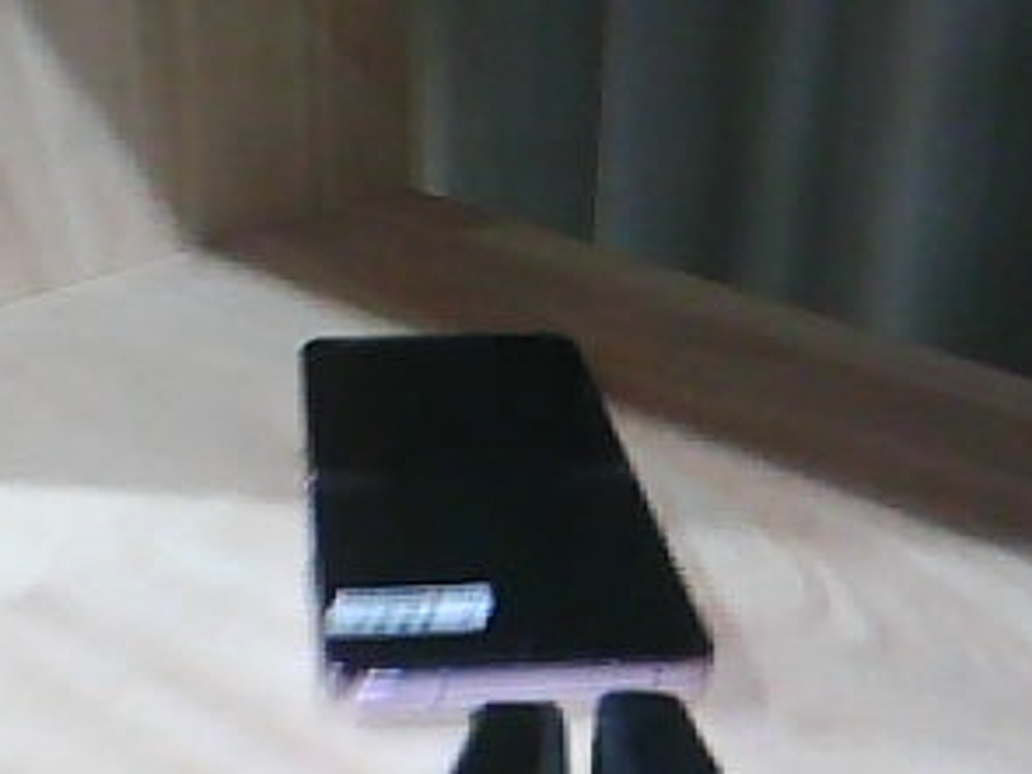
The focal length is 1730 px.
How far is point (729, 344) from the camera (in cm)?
52.9
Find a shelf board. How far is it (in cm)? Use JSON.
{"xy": [1030, 768], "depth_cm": 32.3}
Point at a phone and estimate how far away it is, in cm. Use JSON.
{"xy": [488, 502], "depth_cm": 40.2}
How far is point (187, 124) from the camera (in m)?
0.526
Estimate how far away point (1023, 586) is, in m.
0.388
